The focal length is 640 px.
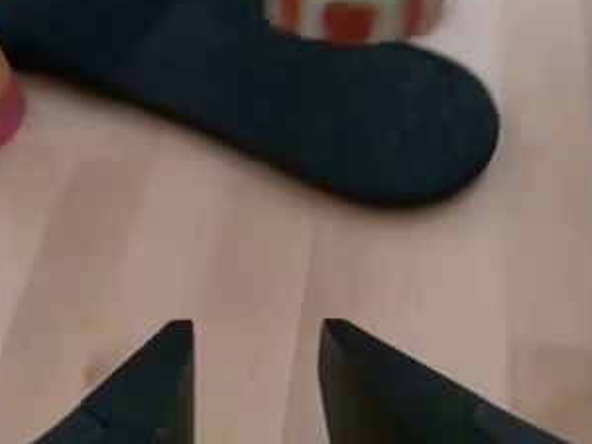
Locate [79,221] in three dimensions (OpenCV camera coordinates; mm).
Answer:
(-116, -1, 333)

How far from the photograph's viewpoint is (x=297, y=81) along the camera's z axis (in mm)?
371

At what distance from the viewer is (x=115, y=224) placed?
0.33 metres

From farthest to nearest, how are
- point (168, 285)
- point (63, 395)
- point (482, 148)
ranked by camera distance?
point (482, 148) → point (168, 285) → point (63, 395)

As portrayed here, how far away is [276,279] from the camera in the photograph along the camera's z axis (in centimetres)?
31.5

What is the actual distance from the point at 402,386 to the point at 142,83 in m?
0.32

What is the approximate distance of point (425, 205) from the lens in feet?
1.12

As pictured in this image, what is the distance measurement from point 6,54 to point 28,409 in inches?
8.98

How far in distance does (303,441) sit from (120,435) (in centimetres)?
22.1

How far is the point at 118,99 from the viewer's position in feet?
1.25

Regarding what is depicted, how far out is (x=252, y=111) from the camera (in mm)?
360

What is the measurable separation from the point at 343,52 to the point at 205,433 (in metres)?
0.23

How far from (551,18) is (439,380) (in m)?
0.39

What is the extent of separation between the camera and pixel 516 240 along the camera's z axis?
32.9cm

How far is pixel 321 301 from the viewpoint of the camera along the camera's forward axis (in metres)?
0.31

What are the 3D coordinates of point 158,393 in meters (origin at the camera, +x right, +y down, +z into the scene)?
(-0.016, 0.020, 0.073)

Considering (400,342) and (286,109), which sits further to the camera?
(286,109)

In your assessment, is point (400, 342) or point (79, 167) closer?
point (400, 342)

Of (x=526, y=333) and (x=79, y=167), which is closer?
(x=526, y=333)

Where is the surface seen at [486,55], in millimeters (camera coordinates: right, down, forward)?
(110, -97, 401)

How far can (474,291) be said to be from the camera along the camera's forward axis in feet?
1.03

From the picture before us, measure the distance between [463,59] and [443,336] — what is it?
180 mm

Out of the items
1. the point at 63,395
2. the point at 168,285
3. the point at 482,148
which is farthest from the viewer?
the point at 482,148
